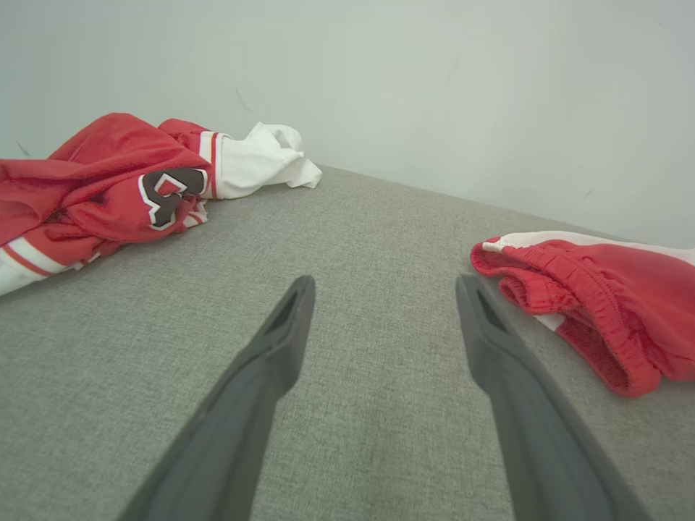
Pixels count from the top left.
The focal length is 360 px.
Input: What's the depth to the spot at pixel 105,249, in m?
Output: 0.243 meters.
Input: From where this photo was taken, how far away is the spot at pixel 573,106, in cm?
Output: 48.4 centimeters.
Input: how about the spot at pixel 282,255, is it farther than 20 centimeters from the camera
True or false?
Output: True.
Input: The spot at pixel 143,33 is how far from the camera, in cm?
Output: 56.8 centimeters.
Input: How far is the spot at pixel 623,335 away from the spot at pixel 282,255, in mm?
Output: 227 millimeters.
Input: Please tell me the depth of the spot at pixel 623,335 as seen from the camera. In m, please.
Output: 0.181 meters.
